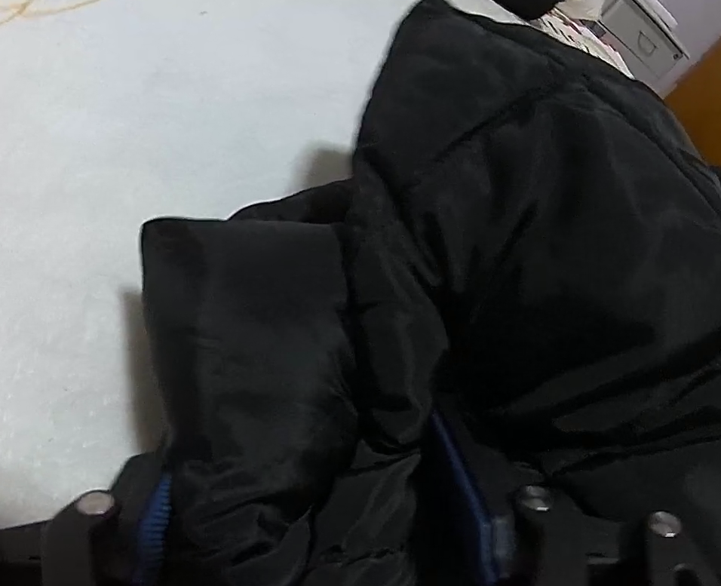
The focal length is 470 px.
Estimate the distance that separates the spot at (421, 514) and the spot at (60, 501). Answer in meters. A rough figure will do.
about 0.08 meters

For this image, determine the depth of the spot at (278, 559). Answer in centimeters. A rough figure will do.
about 8 centimeters

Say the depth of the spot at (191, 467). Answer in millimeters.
about 85 millimeters

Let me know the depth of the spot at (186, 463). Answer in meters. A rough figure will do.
about 0.09 meters

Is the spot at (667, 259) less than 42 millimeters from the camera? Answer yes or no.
no

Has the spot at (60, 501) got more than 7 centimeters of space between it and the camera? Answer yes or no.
yes

